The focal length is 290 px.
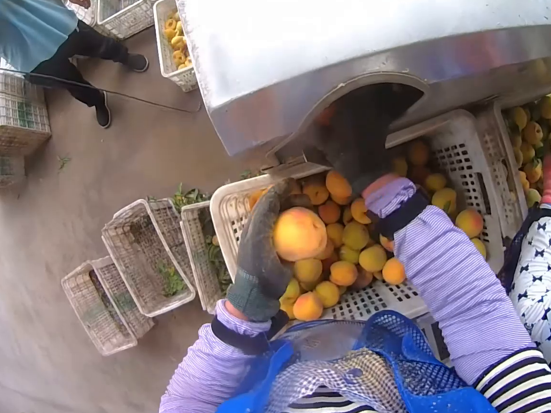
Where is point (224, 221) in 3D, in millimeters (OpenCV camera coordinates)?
(-92, 27, 518)

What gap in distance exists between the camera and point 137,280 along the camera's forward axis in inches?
56.75

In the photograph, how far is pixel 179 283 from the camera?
160.0cm

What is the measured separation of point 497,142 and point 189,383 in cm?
72.1

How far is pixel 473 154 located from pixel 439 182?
0.136m

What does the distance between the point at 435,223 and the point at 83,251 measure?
7.575 feet

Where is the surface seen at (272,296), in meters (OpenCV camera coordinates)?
(-0.004, 0.106, 0.336)

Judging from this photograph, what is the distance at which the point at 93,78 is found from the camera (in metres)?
1.445

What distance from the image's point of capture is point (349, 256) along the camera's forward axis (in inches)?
27.10

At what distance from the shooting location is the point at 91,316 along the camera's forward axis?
1.502 m

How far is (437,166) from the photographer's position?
0.651 meters

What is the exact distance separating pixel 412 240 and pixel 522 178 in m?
0.583

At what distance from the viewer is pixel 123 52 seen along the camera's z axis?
134.2 centimetres

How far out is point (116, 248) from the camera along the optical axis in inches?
56.00

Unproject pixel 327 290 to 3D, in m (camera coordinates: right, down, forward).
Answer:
(0.117, 0.194, 0.649)

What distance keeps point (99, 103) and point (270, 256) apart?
177.5 cm

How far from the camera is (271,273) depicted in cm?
32.6
